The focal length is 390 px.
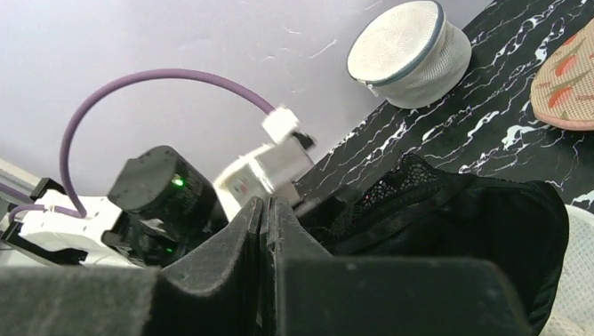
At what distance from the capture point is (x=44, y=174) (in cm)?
72.1

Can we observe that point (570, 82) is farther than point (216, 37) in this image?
No

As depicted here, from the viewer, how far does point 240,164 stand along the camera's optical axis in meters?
0.238

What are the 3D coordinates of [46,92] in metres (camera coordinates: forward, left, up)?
(0.636, 0.427, 0.130)

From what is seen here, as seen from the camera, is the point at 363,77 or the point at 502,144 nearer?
the point at 502,144

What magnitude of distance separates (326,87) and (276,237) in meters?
0.674

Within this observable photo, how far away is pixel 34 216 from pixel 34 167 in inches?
12.55

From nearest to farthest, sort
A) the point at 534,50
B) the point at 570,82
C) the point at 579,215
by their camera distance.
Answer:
1. the point at 579,215
2. the point at 570,82
3. the point at 534,50

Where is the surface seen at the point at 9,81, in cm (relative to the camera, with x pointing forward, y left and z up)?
(61.3, 47.6, 14.3)

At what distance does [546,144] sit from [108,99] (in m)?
0.670

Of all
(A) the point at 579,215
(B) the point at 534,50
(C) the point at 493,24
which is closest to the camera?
(A) the point at 579,215

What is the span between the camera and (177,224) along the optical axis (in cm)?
28.0

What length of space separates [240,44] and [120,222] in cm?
40.2

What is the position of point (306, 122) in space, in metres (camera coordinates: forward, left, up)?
(0.780, -0.018, 0.093)

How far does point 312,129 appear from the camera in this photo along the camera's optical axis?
792 mm

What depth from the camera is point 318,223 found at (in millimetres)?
273

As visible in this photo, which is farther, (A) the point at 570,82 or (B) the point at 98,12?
(B) the point at 98,12

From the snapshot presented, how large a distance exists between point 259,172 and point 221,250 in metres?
0.138

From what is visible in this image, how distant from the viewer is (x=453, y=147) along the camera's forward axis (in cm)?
56.6

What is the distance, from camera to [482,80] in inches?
23.55

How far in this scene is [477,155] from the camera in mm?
532

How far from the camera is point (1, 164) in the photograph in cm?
68.0

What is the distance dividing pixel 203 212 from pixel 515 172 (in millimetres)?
392
